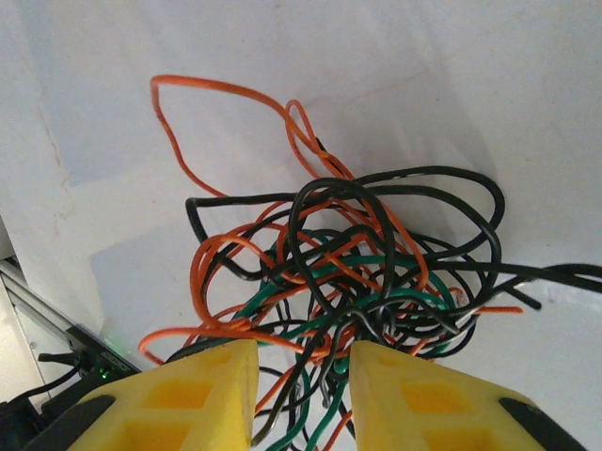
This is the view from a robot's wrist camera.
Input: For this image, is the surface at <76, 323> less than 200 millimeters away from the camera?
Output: nope
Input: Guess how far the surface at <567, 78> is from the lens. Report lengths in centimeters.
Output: That's 9.4 centimeters.
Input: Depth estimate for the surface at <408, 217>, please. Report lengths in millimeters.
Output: It's roughly 132 millimeters from the lens.
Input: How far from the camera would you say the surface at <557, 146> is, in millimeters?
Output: Its depth is about 100 millimeters.
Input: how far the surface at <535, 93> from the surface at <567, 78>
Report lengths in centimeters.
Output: About 0.7 centimeters.
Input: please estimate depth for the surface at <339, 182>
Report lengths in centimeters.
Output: 10.7 centimeters or so.
